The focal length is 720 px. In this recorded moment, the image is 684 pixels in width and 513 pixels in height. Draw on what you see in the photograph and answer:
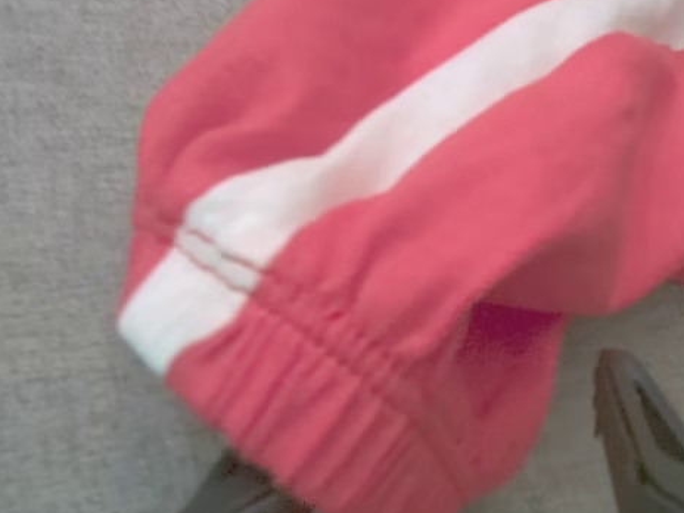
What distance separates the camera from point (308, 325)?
90mm

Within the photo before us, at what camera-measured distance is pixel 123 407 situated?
0.401 ft

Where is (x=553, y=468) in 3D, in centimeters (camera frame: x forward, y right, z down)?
(13.4, 4.1, 4.1)

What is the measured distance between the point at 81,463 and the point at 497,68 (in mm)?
95

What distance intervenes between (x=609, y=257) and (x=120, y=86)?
0.11 m

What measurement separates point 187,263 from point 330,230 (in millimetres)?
19

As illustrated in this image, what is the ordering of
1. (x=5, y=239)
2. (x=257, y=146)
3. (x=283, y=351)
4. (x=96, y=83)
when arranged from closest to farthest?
(x=283, y=351) < (x=257, y=146) < (x=5, y=239) < (x=96, y=83)

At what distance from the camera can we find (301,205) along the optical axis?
103 millimetres

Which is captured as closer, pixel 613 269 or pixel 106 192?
pixel 613 269

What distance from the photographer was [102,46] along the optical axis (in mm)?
167

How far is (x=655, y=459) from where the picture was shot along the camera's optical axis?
7.7cm

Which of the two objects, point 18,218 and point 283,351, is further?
point 18,218

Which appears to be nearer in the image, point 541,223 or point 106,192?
point 541,223

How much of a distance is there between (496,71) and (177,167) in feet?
0.19

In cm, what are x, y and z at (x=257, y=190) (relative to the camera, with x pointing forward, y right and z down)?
(10.4, -1.1, -0.9)

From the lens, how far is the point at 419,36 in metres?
0.14

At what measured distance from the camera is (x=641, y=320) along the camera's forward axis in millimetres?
159

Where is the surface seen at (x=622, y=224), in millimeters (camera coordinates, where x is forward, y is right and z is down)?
(124, 50, -6)

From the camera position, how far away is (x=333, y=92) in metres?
0.12

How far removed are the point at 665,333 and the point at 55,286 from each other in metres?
0.13

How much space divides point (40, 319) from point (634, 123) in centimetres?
10.7

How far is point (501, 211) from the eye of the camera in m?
0.10

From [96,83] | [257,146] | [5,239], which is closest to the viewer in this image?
[257,146]
